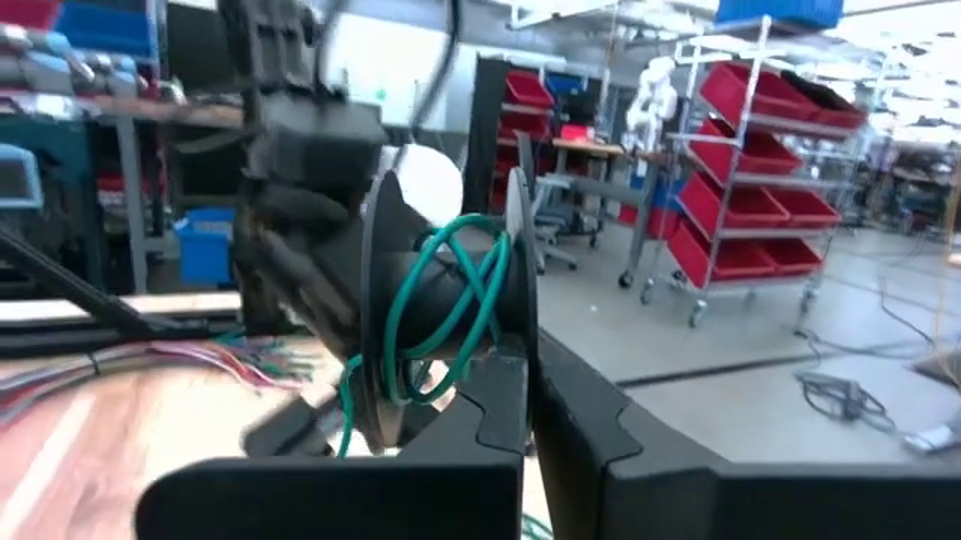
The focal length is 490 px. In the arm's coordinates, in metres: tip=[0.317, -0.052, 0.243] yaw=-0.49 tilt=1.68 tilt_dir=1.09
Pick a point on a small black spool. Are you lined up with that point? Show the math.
Small black spool: at (439, 297)
Spot straight below the gripper: (529, 354)
Offset right in the image: about -0.021 m
Offset up in the image: about 0.008 m
Image right, in the arm's axes = (cos(yaw), sin(yaw)) = (cos(-0.49), sin(-0.49)) = (0.882, -0.471)
Image up, in the arm's axes = (-sin(yaw), cos(yaw)) = (0.471, 0.882)
Move = offset right * image right + offset up * image up = -0.021 * (0.882, -0.471) + 0.008 * (0.471, 0.882) = (-0.015, 0.017) m
Target = tip + move = (0.317, -0.052) + (-0.015, 0.017) = (0.302, -0.035) m
Distance to move = sqrt((-0.015)^2 + 0.017^2) = 0.023 m
Lined up (within 0.02 m)? 0.023 >= 0.02, so no
